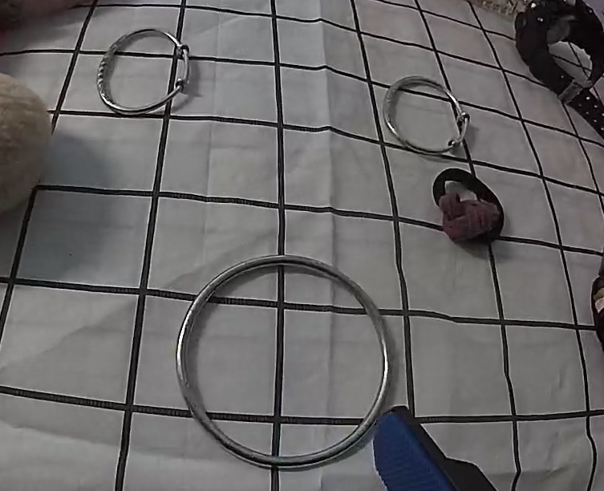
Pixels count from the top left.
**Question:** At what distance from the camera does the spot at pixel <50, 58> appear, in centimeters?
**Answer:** Around 19.7 centimeters.

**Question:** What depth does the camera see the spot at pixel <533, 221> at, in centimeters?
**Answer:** About 22.1 centimeters.

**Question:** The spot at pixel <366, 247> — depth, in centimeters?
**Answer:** I'd say 18.9 centimeters.

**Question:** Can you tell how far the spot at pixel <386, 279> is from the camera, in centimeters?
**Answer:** Looks like 18.5 centimeters.

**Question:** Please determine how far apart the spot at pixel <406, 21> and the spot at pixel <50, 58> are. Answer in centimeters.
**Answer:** Close to 19.9 centimeters.

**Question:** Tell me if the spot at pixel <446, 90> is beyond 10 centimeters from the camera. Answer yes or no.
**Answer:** yes

